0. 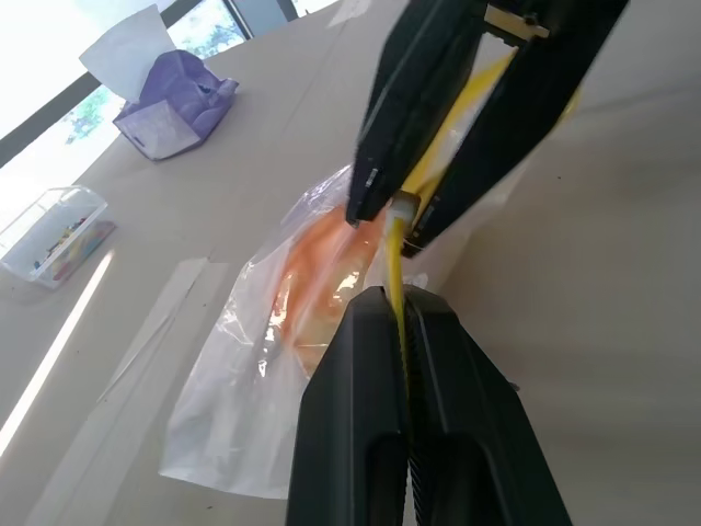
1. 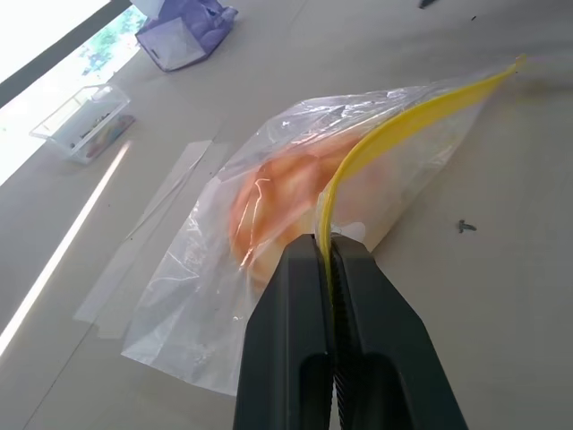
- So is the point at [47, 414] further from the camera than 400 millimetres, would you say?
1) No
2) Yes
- 1)
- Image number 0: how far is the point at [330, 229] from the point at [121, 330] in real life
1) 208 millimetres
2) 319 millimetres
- 1)
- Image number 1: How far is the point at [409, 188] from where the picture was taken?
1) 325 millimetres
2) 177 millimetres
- 2)
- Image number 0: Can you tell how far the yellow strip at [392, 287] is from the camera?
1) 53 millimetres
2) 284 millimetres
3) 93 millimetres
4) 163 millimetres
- 3)
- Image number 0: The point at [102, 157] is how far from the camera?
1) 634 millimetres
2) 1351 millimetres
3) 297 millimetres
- 1)
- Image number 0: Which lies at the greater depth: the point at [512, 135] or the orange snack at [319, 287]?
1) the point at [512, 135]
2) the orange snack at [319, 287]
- 2)
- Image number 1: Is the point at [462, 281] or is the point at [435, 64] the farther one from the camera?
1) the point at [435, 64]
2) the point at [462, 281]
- 1)
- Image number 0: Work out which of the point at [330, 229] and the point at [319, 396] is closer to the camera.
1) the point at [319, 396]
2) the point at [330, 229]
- 1)
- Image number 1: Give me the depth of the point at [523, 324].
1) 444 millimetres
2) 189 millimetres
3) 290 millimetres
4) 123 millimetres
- 4)
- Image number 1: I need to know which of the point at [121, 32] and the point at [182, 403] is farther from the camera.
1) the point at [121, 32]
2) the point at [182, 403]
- 1)
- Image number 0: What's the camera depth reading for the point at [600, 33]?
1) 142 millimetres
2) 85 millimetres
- 2)
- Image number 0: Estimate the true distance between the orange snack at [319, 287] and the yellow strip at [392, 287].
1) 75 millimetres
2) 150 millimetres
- 1)
